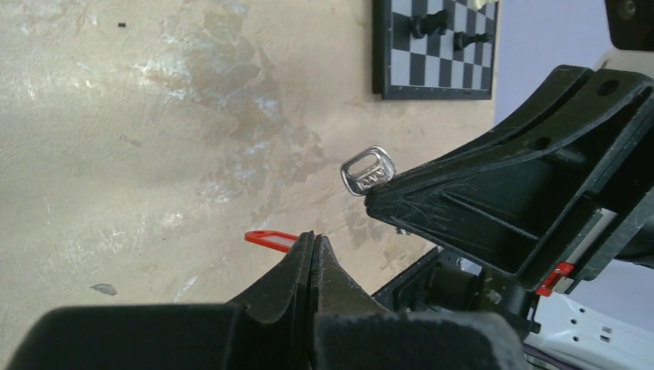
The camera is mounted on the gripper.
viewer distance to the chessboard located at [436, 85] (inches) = 16
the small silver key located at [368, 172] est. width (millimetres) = 24
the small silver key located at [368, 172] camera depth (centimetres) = 16
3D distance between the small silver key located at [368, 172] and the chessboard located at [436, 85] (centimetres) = 31
